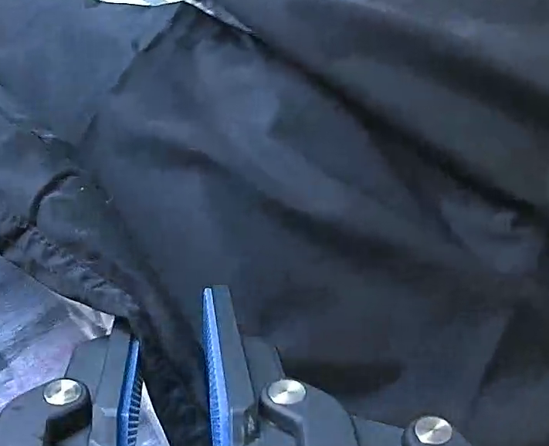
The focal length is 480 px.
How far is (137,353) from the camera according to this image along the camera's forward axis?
0.309ft

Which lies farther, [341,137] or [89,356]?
[341,137]

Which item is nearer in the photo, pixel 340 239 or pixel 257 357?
pixel 257 357

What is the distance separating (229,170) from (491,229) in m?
0.121

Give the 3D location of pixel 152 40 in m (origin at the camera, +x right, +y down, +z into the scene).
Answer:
(-0.062, -0.096, 0.234)

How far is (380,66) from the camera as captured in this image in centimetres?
21.8

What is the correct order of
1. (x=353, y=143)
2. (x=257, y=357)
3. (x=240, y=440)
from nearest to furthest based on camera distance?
(x=240, y=440)
(x=257, y=357)
(x=353, y=143)

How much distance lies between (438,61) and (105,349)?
20.1cm

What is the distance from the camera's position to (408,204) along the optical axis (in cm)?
20.2

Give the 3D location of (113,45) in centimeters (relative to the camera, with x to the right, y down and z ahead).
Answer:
(-8.5, -9.6, 23.5)

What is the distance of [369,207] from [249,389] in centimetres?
13.1

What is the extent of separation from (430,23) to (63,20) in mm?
207

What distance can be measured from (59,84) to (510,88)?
0.774ft

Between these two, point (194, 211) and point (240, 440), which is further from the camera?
point (194, 211)

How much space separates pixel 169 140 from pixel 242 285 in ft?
0.245

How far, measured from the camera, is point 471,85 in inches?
8.56

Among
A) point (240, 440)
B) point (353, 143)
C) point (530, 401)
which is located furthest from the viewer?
point (353, 143)

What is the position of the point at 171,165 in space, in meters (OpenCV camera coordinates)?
(-0.045, -0.025, 0.205)

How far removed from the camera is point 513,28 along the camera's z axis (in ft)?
0.785

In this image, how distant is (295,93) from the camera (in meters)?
0.221

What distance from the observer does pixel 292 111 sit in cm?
21.8

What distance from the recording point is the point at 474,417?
16.9 cm

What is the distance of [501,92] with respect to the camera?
8.62 inches
